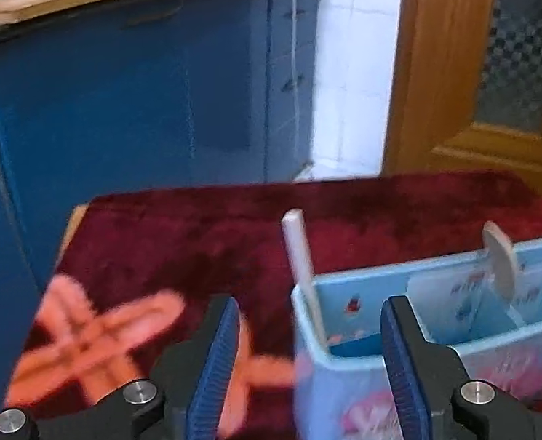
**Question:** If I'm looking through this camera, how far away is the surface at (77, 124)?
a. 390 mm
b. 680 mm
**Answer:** b

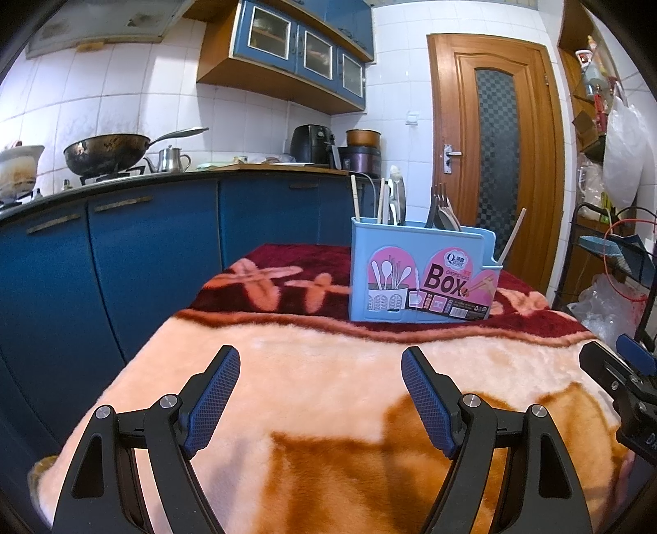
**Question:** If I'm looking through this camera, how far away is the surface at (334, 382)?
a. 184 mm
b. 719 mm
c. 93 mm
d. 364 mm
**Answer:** a

